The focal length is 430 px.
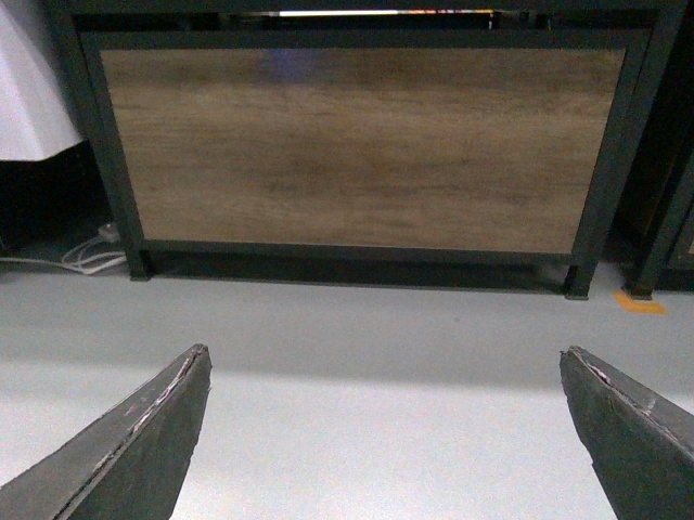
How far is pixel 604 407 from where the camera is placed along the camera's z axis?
0.277 ft

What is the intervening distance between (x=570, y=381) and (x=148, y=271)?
115.3cm

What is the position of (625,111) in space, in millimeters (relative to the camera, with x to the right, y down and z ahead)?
(516, -287, 793)

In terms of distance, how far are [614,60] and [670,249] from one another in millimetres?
467

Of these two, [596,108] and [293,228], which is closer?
[596,108]

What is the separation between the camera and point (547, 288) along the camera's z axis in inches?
40.95

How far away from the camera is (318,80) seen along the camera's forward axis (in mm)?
815

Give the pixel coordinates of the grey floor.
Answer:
[381, 358]

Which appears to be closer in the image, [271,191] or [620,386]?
[620,386]

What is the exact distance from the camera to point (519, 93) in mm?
799

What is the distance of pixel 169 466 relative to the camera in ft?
0.269

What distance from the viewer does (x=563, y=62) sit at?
0.768 metres

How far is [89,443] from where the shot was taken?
0.225 feet

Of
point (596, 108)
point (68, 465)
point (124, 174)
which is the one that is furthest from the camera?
point (124, 174)

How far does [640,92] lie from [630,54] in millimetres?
72

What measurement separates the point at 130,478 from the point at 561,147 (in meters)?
0.935

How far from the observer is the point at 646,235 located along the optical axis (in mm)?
983

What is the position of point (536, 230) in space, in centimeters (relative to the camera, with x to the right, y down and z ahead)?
(41.1, -7.7, 93.5)
